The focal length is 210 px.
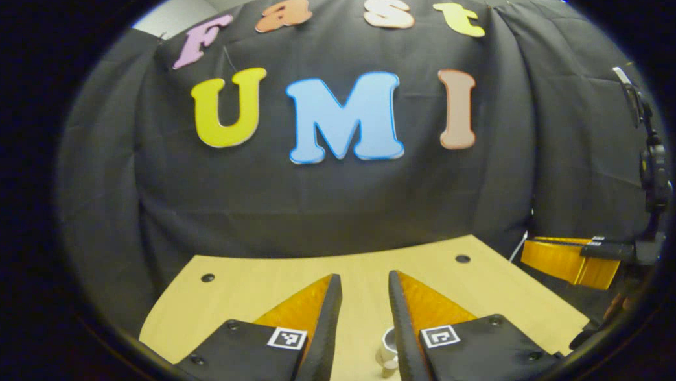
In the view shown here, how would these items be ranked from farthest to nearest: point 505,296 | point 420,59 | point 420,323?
1. point 420,59
2. point 505,296
3. point 420,323

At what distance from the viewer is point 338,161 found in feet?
1.725

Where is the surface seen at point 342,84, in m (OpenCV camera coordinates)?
(0.003, -0.295, 0.445)

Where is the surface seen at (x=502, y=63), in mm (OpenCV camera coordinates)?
(524, -484, 378)

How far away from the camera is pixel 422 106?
1.551 feet

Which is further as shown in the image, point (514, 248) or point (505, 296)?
point (514, 248)

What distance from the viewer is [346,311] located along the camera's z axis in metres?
0.392

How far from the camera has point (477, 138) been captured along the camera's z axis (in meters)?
0.499

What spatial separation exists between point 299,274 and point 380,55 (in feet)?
2.335

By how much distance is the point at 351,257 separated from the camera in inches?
24.06

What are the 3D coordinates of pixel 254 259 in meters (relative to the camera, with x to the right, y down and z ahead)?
(-0.280, 0.253, 0.602)

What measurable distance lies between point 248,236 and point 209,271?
20.1 cm

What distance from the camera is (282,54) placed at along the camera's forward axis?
0.406 meters

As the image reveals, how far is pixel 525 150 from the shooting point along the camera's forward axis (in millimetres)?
490

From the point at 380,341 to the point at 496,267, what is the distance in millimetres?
425

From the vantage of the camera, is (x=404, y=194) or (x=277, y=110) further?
(x=404, y=194)

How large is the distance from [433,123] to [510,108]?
0.320 m

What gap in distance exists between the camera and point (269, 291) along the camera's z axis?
1.511 feet

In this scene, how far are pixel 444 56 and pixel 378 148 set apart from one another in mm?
380

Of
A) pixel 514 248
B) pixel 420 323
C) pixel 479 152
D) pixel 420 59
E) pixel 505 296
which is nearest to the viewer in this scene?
pixel 420 323

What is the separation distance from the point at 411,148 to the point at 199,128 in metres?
0.602

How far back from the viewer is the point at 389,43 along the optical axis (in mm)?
401

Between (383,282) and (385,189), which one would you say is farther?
(385,189)
